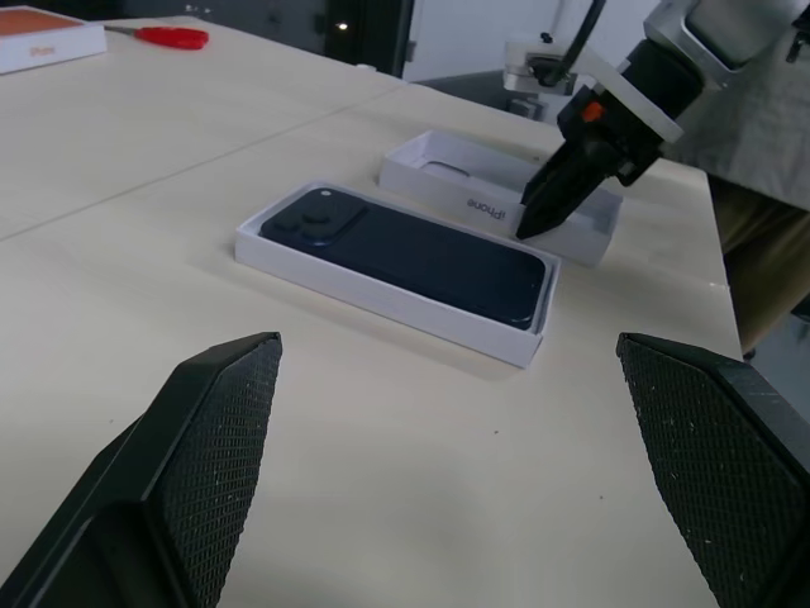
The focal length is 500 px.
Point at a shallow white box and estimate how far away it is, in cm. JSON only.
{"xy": [360, 285], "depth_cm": 25.8}
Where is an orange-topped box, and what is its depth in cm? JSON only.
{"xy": [43, 36], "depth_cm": 46.7}
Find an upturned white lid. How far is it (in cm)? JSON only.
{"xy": [482, 202], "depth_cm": 37.1}
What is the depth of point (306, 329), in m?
0.246
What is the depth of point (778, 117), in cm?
82.3
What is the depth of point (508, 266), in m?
0.289
